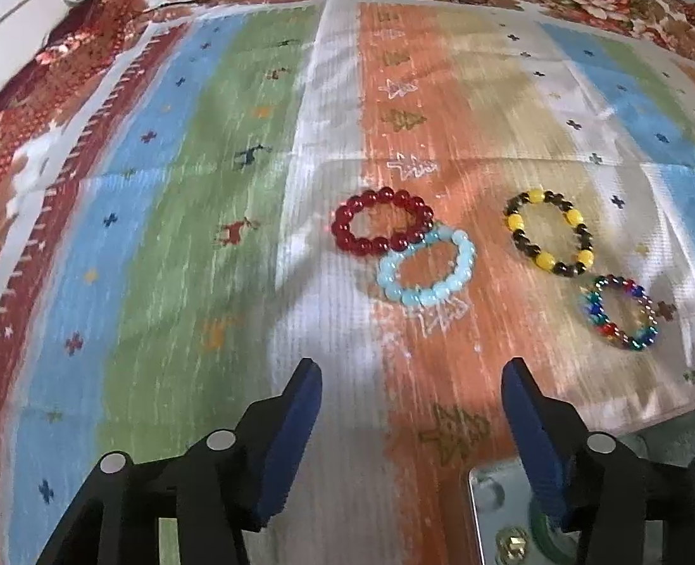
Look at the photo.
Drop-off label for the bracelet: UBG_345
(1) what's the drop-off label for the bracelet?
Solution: The drop-off label is UBG_345.
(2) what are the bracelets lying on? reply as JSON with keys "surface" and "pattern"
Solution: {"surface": "cloth", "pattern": "stripes with small motifs"}
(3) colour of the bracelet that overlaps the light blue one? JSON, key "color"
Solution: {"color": "dark red"}
(4) Is point 555,182 nearer to the point the photo was taken from than the metal jewelry box at 504,537? Reply YES or NO.
Solution: NO
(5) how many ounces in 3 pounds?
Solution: 48 ounces
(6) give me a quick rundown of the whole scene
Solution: Four beaded bracelets lie on a striped, patterned cloth: a dark red one touching a light blue one, a black and yellow one, and a multicoloured one to the right. Two dark gripper fingers come in from the bottom edge. A greyish container with a few small items in it is partly visible at the bottom right.
(7) How far back is point 654,6 relative to point 536,406, as seen by the camera? Measure in cm.
Solution: 45.9
